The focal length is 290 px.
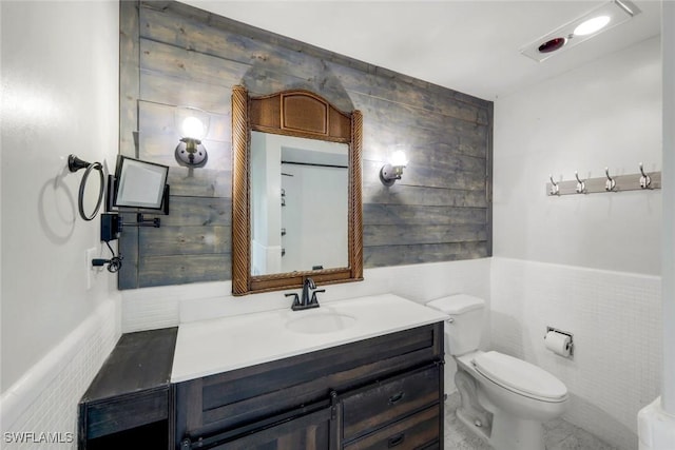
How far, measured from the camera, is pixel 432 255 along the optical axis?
2.24 meters

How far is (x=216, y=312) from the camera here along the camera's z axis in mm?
1508

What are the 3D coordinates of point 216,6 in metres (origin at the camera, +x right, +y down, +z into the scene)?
(-0.60, -1.09, 1.45)

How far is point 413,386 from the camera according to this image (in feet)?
4.89

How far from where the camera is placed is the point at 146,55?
4.57 ft

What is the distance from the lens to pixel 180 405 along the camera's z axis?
1009mm

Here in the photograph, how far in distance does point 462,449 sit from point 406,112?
2250mm

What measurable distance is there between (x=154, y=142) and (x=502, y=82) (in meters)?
2.38

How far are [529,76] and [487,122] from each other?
0.46 metres

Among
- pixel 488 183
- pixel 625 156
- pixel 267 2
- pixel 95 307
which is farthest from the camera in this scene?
pixel 488 183

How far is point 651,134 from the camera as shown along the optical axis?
1.65 meters

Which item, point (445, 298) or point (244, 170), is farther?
point (445, 298)

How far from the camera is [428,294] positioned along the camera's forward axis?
2199 millimetres

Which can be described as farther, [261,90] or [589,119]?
[589,119]

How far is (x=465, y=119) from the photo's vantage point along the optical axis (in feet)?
7.84

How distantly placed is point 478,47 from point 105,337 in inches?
95.7

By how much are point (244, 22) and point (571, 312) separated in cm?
276

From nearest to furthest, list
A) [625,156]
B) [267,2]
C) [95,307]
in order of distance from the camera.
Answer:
[95,307]
[267,2]
[625,156]

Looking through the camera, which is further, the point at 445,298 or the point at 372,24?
the point at 445,298

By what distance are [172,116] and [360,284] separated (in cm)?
142

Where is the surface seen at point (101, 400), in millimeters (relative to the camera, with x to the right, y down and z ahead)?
(-740, 553, 912)

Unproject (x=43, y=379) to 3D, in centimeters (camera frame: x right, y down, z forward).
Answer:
(-69, 36, 68)

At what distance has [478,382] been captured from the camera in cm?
188
